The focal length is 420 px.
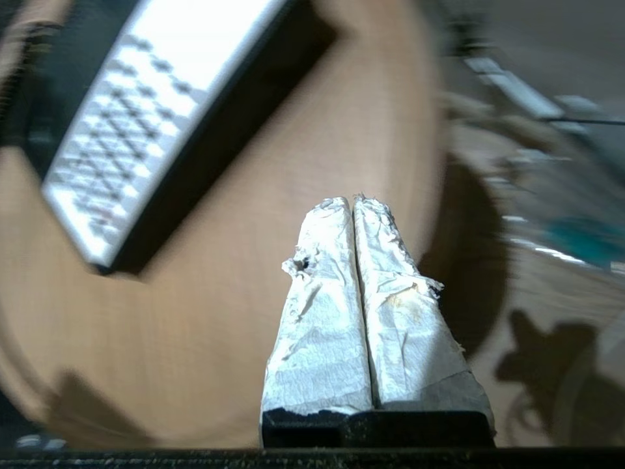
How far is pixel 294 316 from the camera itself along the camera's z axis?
0.082 meters

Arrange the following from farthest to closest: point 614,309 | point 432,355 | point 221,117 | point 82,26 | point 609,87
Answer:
point 614,309 → point 609,87 → point 82,26 → point 221,117 → point 432,355

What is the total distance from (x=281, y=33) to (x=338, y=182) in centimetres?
8.4

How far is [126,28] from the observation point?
0.253m

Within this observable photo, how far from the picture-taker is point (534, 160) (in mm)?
634

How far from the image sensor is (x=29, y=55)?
344 millimetres

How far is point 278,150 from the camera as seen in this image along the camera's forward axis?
258 mm

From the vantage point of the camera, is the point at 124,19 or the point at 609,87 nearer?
the point at 124,19

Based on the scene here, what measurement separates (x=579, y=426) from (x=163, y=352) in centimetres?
77.6

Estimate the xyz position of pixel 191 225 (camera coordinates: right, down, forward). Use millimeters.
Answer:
(-81, -6, 279)

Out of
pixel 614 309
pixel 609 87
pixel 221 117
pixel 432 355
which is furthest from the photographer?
pixel 614 309

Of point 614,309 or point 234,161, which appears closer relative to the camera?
point 234,161

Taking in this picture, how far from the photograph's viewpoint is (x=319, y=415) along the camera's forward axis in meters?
0.067

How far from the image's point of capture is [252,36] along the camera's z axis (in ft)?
0.701

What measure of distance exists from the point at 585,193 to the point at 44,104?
2.047 ft

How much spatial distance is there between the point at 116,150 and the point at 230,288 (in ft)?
0.361

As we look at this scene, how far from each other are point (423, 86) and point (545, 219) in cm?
52.3

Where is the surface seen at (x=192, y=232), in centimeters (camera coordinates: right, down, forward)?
(-8.0, -0.1, 27.8)

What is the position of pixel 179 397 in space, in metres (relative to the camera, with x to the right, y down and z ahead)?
(-0.086, 0.105, 0.267)

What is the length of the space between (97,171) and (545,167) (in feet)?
1.938

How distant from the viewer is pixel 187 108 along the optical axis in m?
0.231

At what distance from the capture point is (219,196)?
27.2 cm

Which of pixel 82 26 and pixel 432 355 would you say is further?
pixel 82 26
